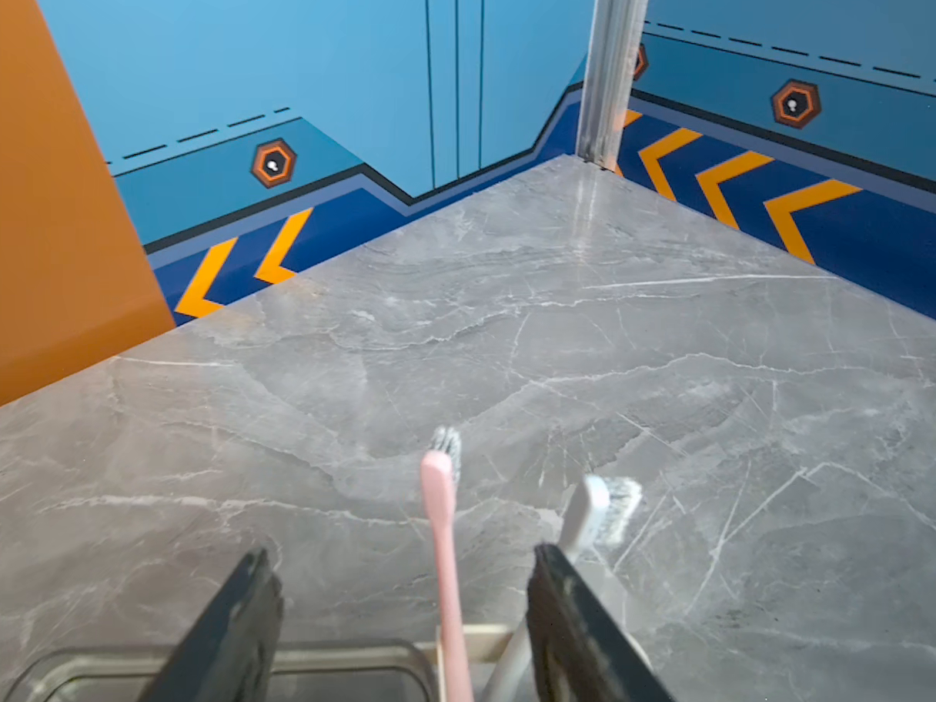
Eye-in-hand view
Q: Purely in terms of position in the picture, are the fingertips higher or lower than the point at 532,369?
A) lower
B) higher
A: A
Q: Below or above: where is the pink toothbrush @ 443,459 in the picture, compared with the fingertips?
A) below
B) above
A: B
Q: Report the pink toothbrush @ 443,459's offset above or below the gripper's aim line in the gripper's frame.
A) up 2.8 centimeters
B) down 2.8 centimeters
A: B
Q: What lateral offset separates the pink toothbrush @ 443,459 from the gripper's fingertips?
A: right 1.2 centimeters
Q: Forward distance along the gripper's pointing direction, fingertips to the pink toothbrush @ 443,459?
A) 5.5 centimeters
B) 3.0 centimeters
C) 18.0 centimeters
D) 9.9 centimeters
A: A
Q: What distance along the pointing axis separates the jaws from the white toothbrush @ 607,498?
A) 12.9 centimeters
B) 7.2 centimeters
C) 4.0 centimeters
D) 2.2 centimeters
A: C
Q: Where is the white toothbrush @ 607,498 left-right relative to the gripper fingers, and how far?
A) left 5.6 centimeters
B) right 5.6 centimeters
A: B
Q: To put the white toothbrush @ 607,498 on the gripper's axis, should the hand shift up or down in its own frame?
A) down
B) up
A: A
